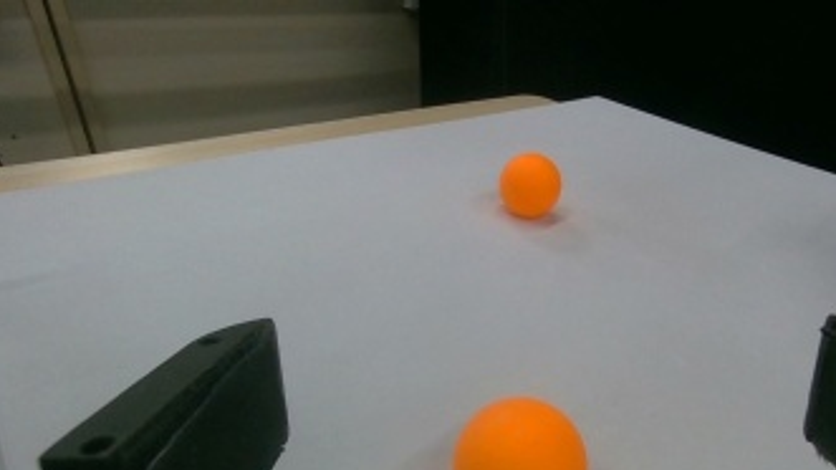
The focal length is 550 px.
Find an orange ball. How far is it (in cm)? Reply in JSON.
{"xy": [521, 453], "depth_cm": 15.0}
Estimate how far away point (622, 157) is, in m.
0.48
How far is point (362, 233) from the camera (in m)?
0.32
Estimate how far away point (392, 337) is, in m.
0.24
